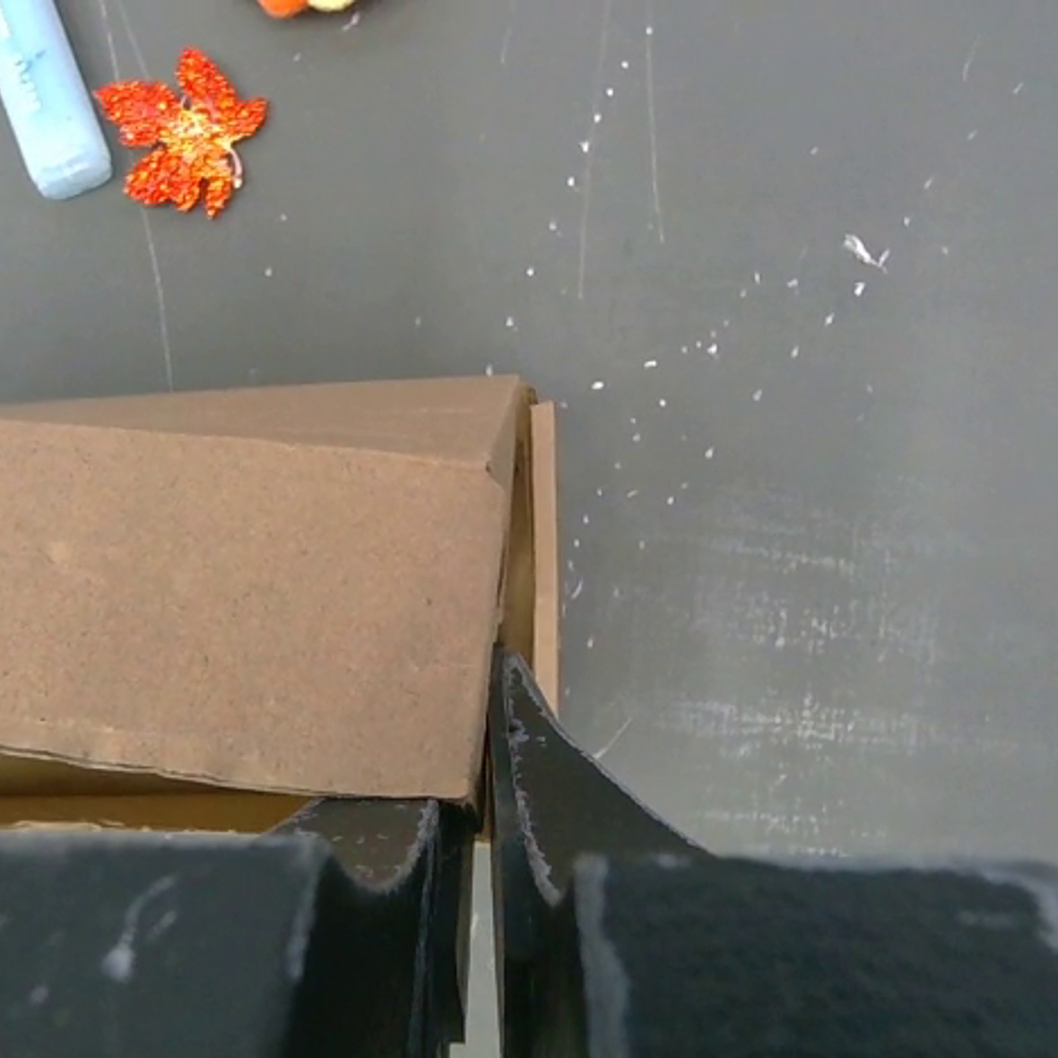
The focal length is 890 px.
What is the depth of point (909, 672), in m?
0.241
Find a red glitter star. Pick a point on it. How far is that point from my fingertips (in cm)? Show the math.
Where the fingertips would meet: pixel (486, 670), depth ≈ 14.9 cm
Red glitter star: pixel (195, 129), depth ≈ 25.3 cm
Ahead = object depth − fingertip depth = 25.3 − 14.9 = 10.4 cm
Right of the fingertips ≈ -8.6 cm
Down from the fingertips ≈ -14.1 cm
Straight-line distance = √(ahead² + right² + down²) = √(10.4² + (-8.6)² + (-14.1)²) = 19.5 cm
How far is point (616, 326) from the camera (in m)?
0.249
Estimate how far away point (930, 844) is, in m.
0.240
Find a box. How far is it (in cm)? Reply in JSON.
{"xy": [188, 609], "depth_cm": 10.6}
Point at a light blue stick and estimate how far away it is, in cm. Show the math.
Position in the image: (19, 32)
Opposite edges: (5, 104), (79, 77)
Size in the image = √((79 − 5)² + (104 − 77)²) = 79 px
Real size ≈ 2.3 cm
Distance from the camera = focal length × real size / size in the image = 890 × 2.3 / 79 = 25.9 cm
